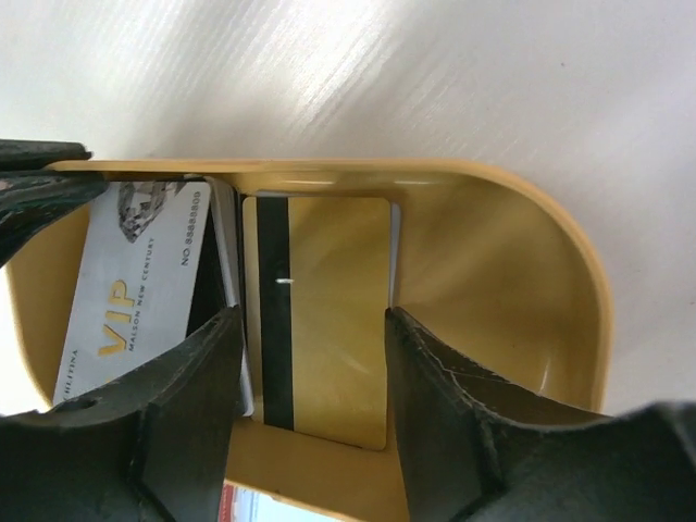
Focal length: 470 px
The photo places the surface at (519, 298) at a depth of 0.141 m.
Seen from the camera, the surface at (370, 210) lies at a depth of 0.144 m.
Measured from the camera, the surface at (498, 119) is 0.139 m away.
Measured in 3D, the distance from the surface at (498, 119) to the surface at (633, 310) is 0.067 m.
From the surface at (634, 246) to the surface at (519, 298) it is 0.033 m.
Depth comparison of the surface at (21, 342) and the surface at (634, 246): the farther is the surface at (21, 342).
